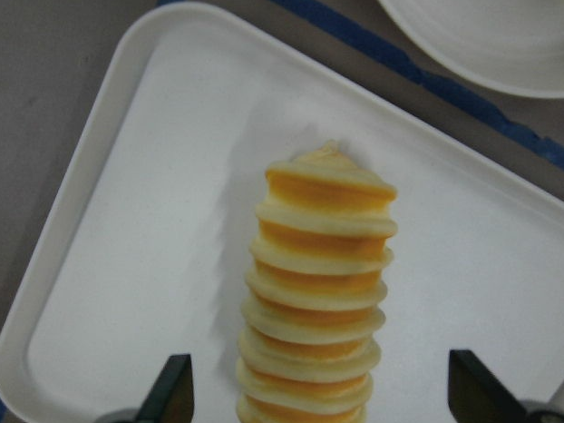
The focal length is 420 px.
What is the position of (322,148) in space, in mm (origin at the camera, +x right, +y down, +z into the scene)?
(19, -30, 198)

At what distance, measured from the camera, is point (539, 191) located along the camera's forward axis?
0.20 m

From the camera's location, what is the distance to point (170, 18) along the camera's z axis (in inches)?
6.96

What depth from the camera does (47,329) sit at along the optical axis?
21.6 cm

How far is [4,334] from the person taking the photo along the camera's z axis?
0.20 metres

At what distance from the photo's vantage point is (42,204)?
0.655 feet

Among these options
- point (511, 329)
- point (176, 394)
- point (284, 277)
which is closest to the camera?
point (176, 394)

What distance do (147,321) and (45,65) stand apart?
0.13 metres

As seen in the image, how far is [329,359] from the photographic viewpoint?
0.558ft

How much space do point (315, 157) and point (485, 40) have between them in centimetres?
9.7

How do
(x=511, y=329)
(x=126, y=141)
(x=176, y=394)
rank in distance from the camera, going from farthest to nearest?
(x=511, y=329) → (x=126, y=141) → (x=176, y=394)

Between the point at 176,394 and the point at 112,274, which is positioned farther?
the point at 112,274

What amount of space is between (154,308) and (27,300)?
2.33 inches

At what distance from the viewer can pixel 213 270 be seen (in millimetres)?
213

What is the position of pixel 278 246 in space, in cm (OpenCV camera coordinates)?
(-0.1, 1.4, 17.0)

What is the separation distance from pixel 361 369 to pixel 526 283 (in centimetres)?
11.7

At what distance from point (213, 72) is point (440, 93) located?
10.7 centimetres

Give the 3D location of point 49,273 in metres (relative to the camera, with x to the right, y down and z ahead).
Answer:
(-0.113, 0.030, 0.205)

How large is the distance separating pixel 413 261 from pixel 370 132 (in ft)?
0.24

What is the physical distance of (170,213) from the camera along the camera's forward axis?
8.02 inches

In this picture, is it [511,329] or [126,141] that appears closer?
[126,141]

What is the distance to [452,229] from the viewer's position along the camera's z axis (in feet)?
0.71

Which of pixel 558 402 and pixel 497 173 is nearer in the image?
pixel 497 173
